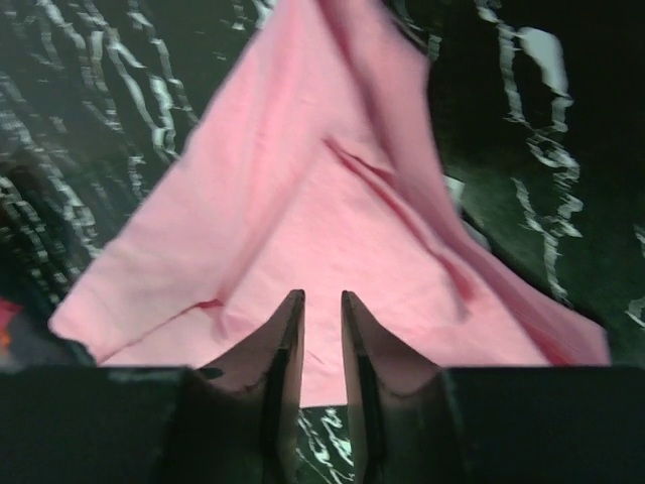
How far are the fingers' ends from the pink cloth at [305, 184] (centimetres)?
7.8 centimetres.

